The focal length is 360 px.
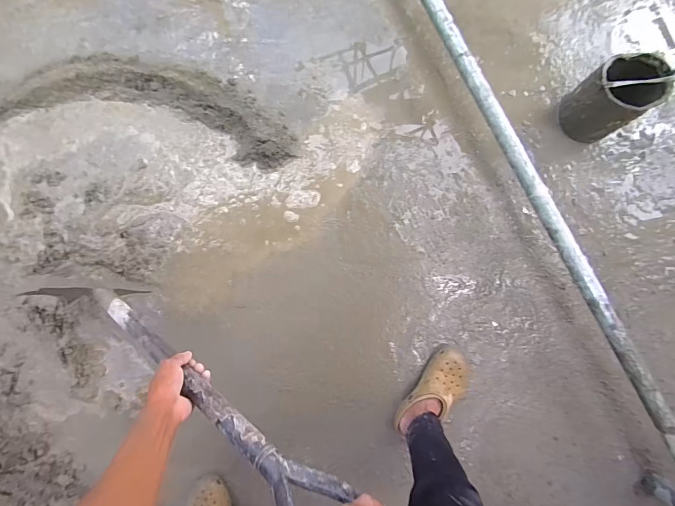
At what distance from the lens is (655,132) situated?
1.027 metres

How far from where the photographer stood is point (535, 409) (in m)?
1.005

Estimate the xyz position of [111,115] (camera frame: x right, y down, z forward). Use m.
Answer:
(-0.678, -0.417, 1.070)

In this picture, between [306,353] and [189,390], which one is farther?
[306,353]

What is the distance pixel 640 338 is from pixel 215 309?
1226mm

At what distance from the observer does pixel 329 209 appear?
1.062 metres

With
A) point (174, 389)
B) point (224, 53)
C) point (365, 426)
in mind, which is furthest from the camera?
point (224, 53)

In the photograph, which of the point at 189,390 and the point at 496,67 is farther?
the point at 496,67

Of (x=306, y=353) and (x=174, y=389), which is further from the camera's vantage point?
(x=306, y=353)

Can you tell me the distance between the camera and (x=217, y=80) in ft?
3.558

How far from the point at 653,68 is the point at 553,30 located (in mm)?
317

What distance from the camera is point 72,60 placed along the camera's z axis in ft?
3.588

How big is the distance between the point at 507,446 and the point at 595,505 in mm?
253

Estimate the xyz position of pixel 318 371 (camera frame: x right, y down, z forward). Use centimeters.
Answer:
(-5.4, 33.3, 102.2)

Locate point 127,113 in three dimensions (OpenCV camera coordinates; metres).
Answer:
(-0.631, -0.419, 1.067)

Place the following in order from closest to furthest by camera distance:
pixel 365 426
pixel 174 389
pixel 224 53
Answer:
pixel 174 389
pixel 365 426
pixel 224 53

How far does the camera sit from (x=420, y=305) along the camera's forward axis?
1.033 m

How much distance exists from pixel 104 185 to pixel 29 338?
0.478 metres

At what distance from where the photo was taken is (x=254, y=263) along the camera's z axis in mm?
1061

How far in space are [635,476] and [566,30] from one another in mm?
1273

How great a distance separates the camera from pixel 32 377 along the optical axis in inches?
40.33

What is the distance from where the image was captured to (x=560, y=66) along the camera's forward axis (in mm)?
1048

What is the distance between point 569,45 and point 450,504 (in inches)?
48.80
